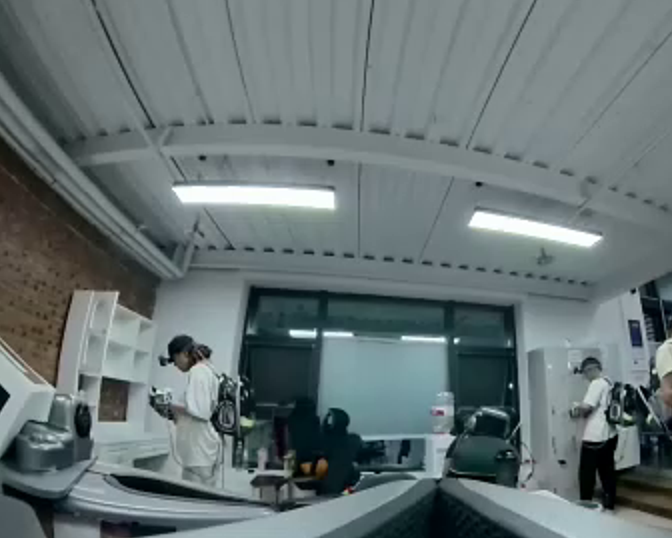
The spot at (305,99) appears at a camera distance of 1.92 metres.
Weighing the spot at (197,121) against the spot at (303,435) for camera distance, the nearer is the spot at (197,121).
Relative to the camera, the spot at (201,295) sits at a depth of 3.77 metres.
The straight-line distance between the spot at (201,295) and the spot at (303,435) is 2.13 metres.
